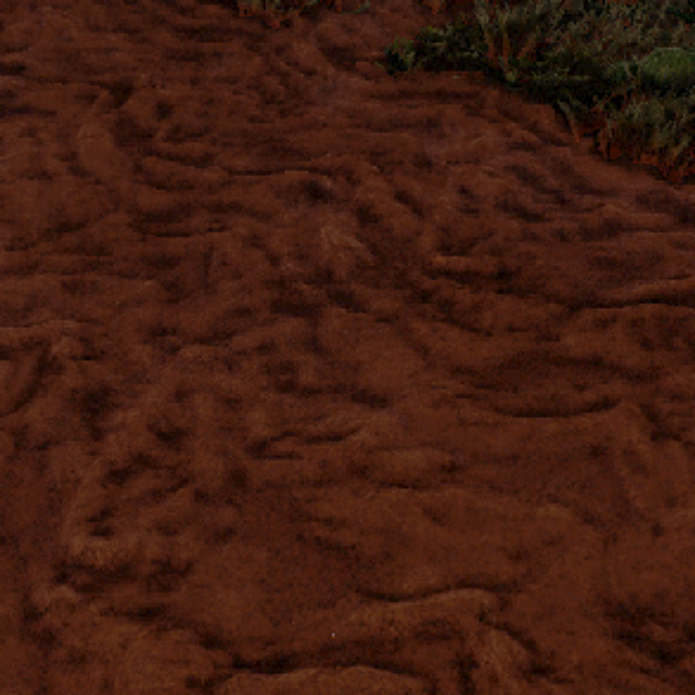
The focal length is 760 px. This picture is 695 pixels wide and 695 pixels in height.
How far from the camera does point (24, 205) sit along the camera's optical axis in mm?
2786

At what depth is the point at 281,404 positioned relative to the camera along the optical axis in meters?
1.98

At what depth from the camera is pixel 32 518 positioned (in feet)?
5.68

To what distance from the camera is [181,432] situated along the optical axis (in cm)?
192

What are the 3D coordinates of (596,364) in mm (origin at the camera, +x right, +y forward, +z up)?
(674, 2123, -36)

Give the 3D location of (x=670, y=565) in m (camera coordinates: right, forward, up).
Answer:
(0.65, 1.62, -0.44)

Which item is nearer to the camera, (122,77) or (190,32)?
(122,77)

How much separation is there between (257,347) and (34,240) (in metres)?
1.01

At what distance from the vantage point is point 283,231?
8.72 feet

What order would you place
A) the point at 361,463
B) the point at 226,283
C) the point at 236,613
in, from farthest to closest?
the point at 226,283
the point at 361,463
the point at 236,613

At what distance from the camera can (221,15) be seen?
4345 mm

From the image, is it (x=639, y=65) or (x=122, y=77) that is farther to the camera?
(x=122, y=77)

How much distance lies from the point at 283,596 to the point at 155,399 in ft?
2.15

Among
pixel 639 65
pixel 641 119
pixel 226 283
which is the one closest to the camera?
pixel 226 283

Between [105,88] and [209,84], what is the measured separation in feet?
1.65

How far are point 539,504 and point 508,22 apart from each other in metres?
2.83

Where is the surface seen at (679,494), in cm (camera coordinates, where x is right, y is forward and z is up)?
(74, 176, -32)

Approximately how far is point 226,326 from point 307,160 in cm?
113

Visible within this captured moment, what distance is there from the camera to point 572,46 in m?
3.94

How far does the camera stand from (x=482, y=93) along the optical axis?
3571 millimetres

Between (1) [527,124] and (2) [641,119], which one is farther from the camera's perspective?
(1) [527,124]

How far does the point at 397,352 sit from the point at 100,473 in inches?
33.6

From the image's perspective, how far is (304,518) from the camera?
1.73 m
